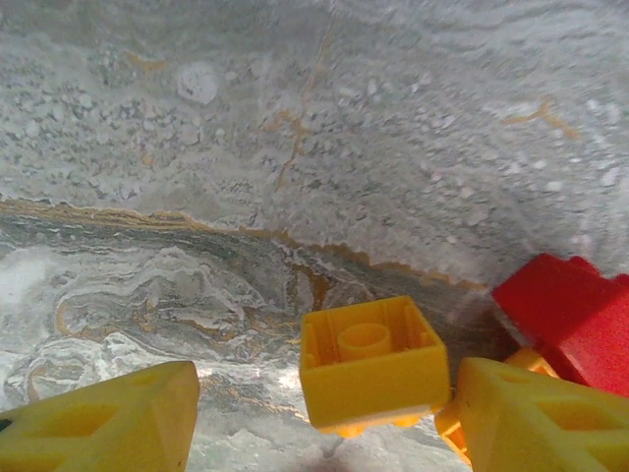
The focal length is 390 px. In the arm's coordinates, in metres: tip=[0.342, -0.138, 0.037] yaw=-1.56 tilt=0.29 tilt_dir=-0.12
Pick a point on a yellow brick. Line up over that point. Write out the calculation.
Yellow brick: pixel (371, 359)
Where the gripper would land: (324, 381)
Error right in the picture ≈ 0.010 m
Error up in the picture ≈ 0.010 m
Picture right, in the arm's axes = (cos(yaw), sin(yaw)) = (cos(-1.56), sin(-1.56)) = (0.011, -1.000)
Picture up, in the arm's axes = (-sin(yaw), cos(yaw)) = (1.000, 0.011)
Move = error right × picture right + error up × picture up = 0.010 × (0.011, -1.000) + 0.010 × (1.000, 0.011) = (0.010, -0.010) m
Goal = tip + move = (0.342, -0.138) + (0.010, -0.010) = (0.352, -0.148) m
Distance to move = √(0.010² + (-0.010)²) = 0.014 m
Lined up before the move (within 0.02 m)? 0.014 < 0.02, so yes
